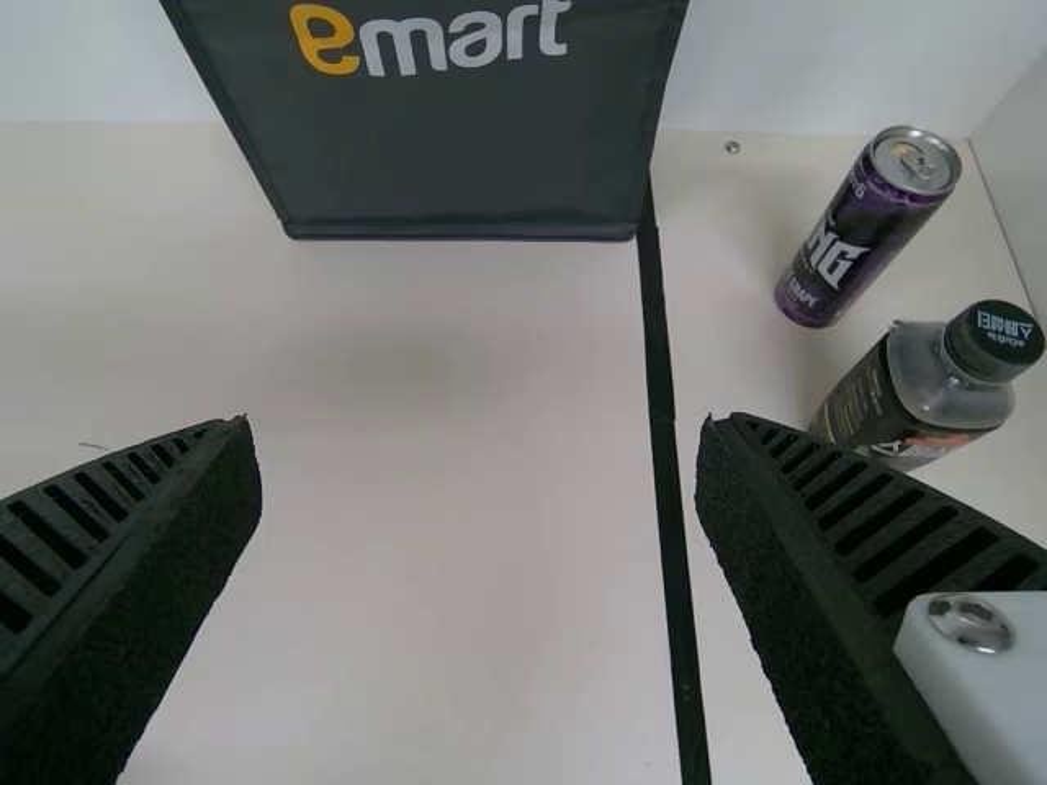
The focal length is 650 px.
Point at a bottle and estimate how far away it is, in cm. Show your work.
Pixel: (928, 391)
Opposite edges: (882, 337), (984, 433)
Size in the image = √((984 − 882)² + (433 − 337)²) = 140 px
Physical size ≈ 7.3 cm
Distance from the camera = focal length × physical size / size in the image = 650 × 7.3 / 140 = 33.9 cm
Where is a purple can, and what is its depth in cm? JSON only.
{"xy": [903, 175], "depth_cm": 37.7}
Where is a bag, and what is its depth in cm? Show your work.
Pixel: (386, 118)
Opposite edges: (226, 120), (656, 120)
Size in the image = 656 − 226 = 430 px
Physical size ≈ 28.1 cm
Distance from the camera = focal length × physical size / size in the image = 650 × 28.1 / 430 = 42.5 cm
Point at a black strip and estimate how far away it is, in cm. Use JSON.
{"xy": [692, 743], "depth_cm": 38.0}
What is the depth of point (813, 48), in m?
0.521
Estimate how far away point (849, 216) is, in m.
0.406
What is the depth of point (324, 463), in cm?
45.1
